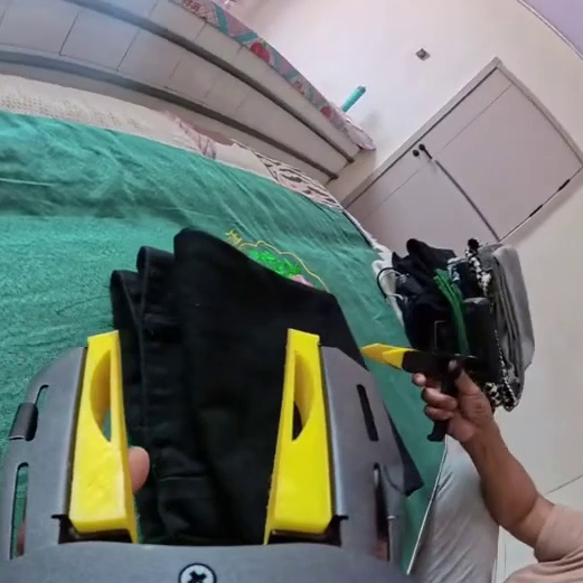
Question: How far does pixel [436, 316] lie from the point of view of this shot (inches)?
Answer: 40.8

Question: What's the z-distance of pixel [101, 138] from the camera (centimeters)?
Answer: 45.7

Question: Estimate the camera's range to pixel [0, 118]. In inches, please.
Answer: 12.3

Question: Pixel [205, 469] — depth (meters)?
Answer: 0.215

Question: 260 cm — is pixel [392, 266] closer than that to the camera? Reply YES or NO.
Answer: YES

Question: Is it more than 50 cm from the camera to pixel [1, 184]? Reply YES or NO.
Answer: NO

